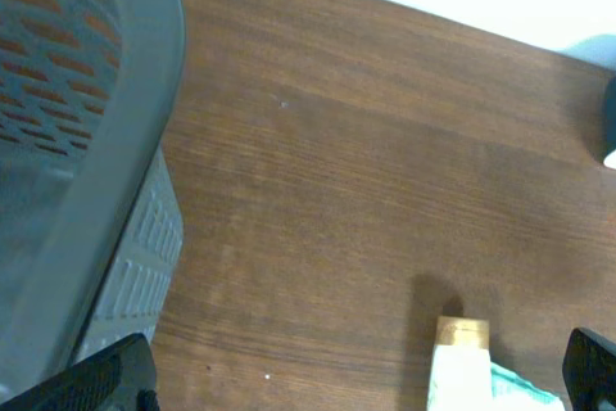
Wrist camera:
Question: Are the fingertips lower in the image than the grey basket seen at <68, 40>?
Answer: Yes.

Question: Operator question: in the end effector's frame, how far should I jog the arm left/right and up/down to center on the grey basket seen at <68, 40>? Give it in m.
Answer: Go 0.145 m to the left and 0.057 m up.

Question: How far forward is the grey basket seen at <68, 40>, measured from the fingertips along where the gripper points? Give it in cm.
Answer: Still 14.8 cm.

